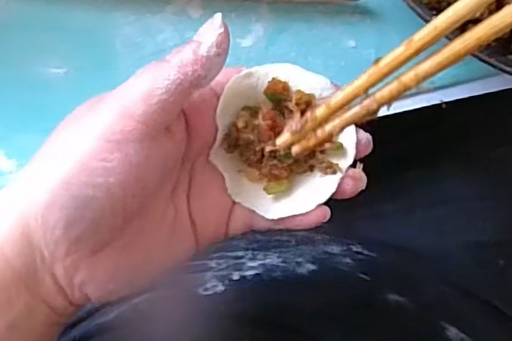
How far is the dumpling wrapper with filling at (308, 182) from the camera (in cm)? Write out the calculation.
Edges: (284, 63), (284, 219)
True size ~ 6.5 cm
Size in the image = 219 - 63 = 156 px
Focal length ~ 550 px
Depth = focal length * true size / size in the image = 550 * 6.5 / 156 = 22.9 cm
